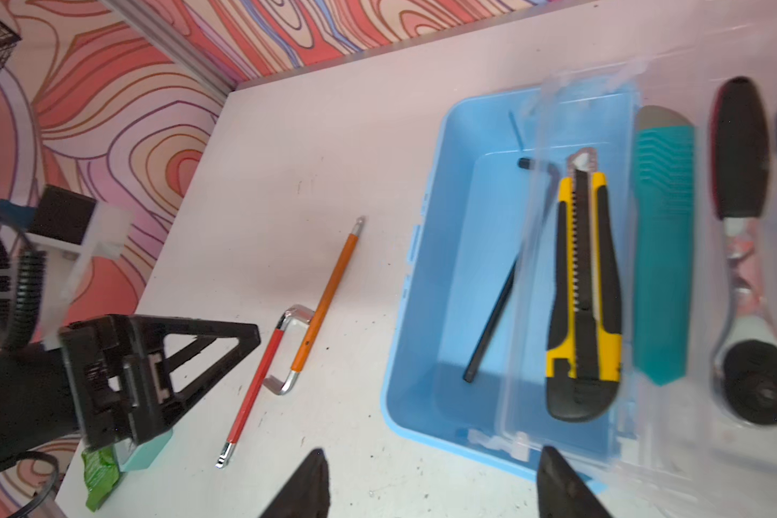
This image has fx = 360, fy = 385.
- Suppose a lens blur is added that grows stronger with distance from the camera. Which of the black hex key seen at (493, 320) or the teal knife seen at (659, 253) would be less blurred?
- The teal knife.
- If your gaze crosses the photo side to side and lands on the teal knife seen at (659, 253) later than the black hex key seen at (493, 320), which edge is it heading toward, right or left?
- Right.
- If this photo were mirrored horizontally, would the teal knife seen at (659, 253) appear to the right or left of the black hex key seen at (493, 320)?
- Left.
